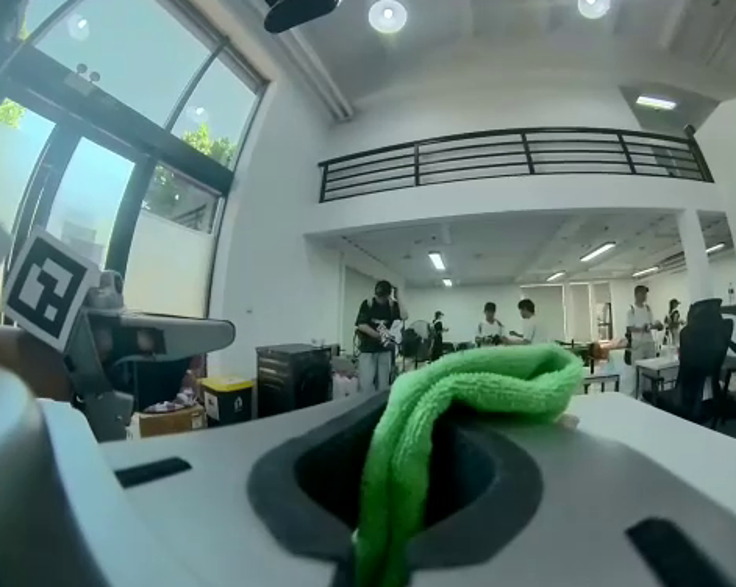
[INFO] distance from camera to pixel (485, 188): 2.289m
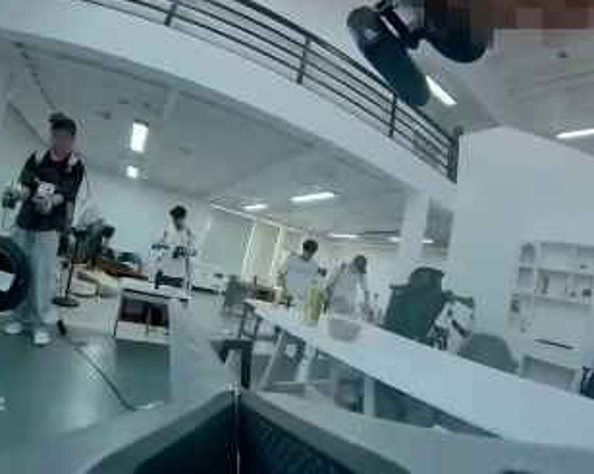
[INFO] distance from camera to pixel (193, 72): 2.218m
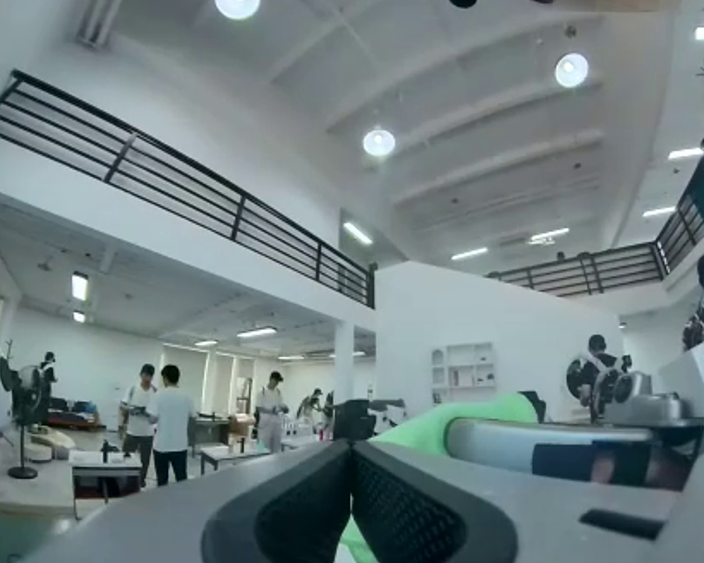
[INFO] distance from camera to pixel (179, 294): 3.358m
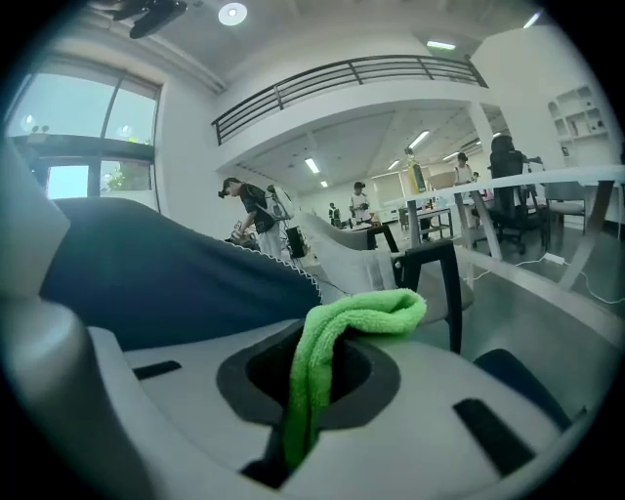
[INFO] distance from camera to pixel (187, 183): 1.814m
